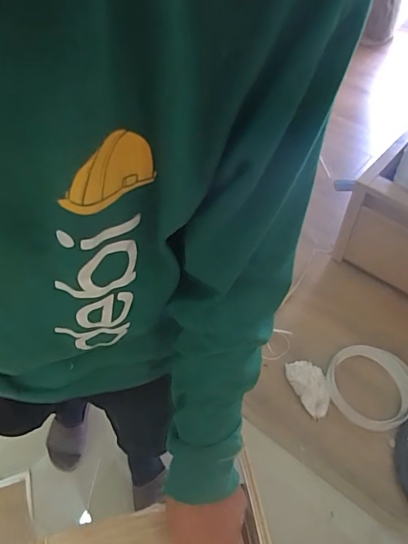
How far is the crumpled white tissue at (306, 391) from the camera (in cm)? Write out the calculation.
Edges: (291, 362), (324, 416)
Real size ≈ 19.2 cm
Size in pixels = √((324 - 291)² + (416 - 362)²) = 63 px
Focal length ≈ 440 px
Distance from the camera = focal length · real size / size in pixels = 440 · 19.2 / 63 = 134.1 cm
